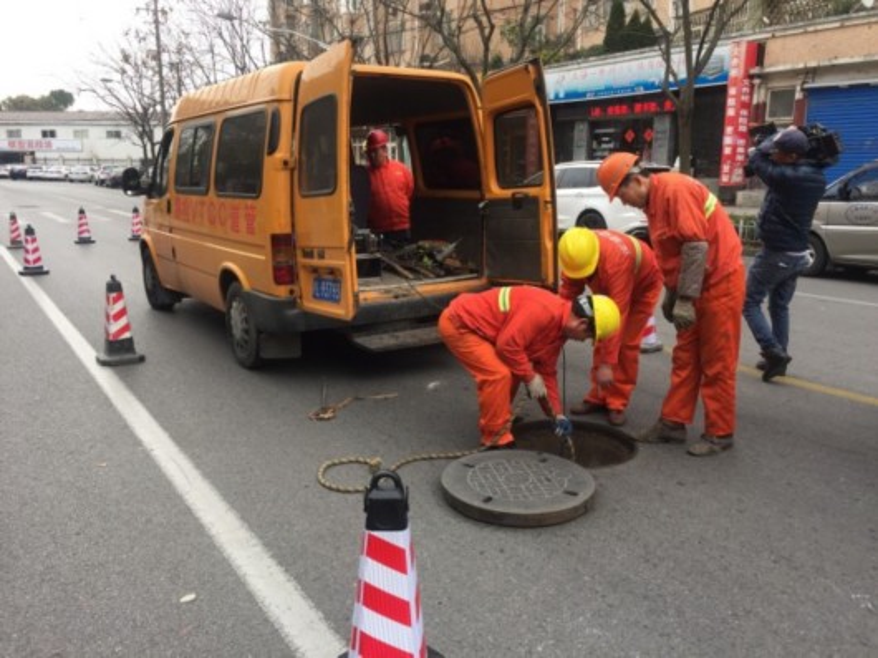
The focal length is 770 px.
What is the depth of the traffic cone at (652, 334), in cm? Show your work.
Opposite edges: (650, 317), (654, 352)
True size ≈ 31.6 cm
Apparent size = sqrt((654 - 650)^2 + (352 - 317)^2) = 35 px
Depth = focal length * true size / apparent size = 770 * 31.6 / 35 = 695.2 cm
